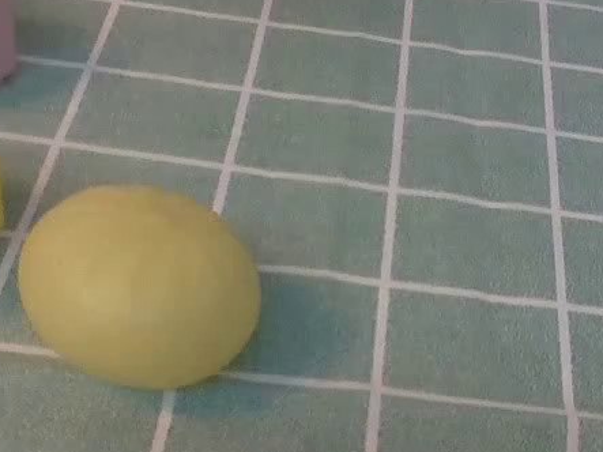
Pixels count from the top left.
Prompt: In the real world, how wide is the yellow-green bun (metres)? Just the number.
Response: 0.053

Prompt: Along the viewing direction, how far away is the yellow-green bun (metres)? Just the number.
Response: 0.266

